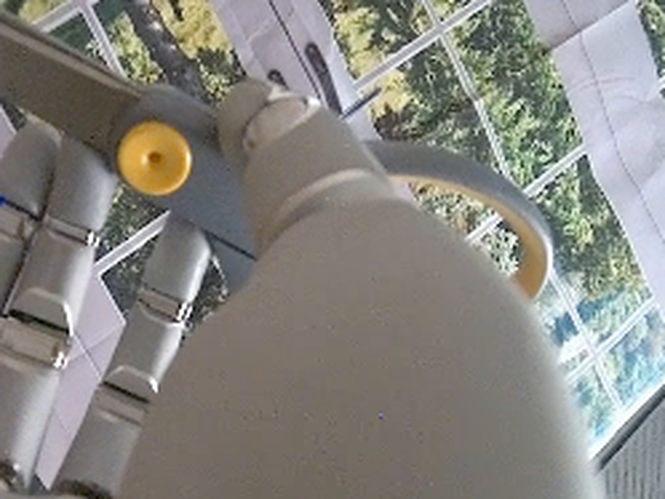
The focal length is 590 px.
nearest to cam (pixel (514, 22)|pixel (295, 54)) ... pixel (295, 54)
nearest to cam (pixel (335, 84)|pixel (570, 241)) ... pixel (335, 84)
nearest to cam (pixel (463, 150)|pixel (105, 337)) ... pixel (105, 337)
